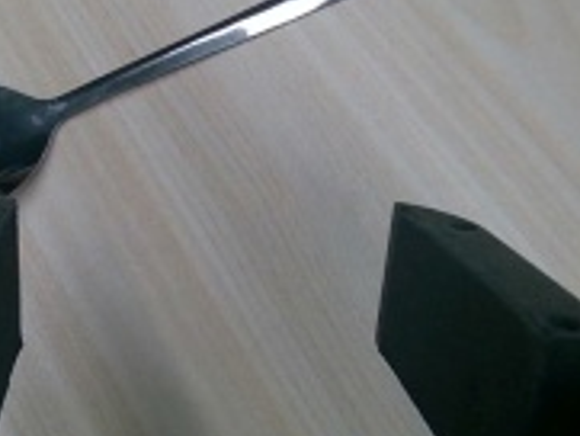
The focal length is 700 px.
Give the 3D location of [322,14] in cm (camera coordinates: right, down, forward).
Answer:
(0.7, -5.2, 18.1)

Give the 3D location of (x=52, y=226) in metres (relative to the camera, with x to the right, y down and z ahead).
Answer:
(-0.054, 0.002, 0.151)

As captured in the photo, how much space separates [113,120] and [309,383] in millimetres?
75

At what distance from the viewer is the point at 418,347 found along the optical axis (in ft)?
0.336

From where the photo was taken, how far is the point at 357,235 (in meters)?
0.170

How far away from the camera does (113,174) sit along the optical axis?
0.518 feet

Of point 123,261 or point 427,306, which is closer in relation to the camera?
point 427,306

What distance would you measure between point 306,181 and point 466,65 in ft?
0.174

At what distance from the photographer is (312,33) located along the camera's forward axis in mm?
179

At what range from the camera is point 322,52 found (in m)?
0.179

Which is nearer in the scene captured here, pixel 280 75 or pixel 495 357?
pixel 495 357

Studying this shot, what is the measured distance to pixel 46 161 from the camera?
0.506 feet

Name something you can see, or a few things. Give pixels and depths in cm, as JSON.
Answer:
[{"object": "table", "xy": [418, 56], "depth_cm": 18.5}]

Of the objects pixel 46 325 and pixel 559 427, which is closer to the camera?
pixel 559 427

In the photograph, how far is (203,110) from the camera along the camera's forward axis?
0.167 metres

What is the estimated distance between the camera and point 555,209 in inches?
7.25

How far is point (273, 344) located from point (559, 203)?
7.8 centimetres

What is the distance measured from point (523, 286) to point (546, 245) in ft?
0.326
